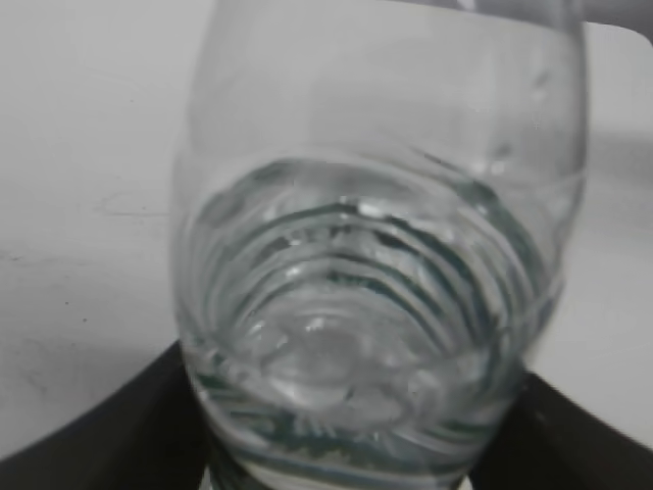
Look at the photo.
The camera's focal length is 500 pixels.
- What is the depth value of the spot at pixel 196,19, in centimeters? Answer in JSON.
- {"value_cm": 45.2}
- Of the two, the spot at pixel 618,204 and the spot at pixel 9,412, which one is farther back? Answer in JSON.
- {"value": "spot at pixel 618,204"}
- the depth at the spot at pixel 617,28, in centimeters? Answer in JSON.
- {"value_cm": 48.5}
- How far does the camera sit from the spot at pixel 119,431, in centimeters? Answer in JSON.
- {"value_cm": 7.2}
